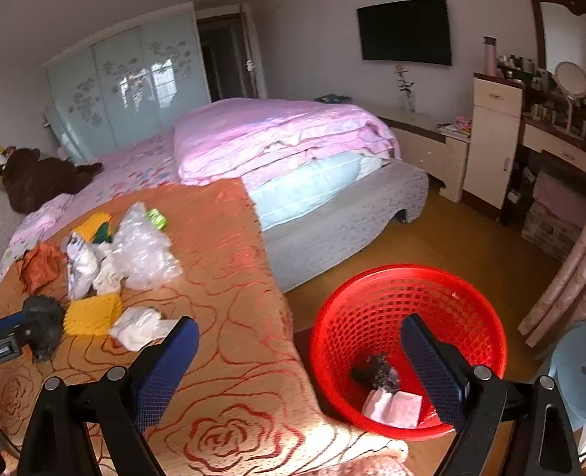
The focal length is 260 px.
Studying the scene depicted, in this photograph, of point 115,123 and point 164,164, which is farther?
point 115,123

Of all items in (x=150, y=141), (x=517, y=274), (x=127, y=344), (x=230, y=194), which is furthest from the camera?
(x=150, y=141)

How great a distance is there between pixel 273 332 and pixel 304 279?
2.738 ft

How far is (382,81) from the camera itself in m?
1.93

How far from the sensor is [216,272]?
27.1cm

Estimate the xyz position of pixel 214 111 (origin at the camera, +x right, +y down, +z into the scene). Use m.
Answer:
(-0.511, -0.820, 1.514)

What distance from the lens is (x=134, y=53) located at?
2.43m

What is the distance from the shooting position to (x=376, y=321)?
34.1 centimetres

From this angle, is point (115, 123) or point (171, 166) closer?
point (171, 166)

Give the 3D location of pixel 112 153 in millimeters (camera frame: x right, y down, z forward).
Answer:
(-1773, -845, 2047)

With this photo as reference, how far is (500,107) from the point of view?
872 millimetres

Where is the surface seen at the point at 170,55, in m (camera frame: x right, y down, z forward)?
(-1.704, -2.541, 2.708)

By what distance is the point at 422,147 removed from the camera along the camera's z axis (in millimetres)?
1452

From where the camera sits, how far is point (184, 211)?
395 mm

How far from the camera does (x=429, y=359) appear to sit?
7.5 cm

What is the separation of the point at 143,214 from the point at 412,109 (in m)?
2.06

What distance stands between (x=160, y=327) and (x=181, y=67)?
3918mm

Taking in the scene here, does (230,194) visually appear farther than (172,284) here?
Yes

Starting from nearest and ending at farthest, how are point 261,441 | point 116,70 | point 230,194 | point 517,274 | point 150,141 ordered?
1. point 261,441
2. point 230,194
3. point 517,274
4. point 150,141
5. point 116,70

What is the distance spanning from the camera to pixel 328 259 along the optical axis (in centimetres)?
104.5

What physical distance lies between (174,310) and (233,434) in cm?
13.7

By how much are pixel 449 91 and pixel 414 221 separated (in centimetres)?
107.2

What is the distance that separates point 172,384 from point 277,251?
2.658 feet
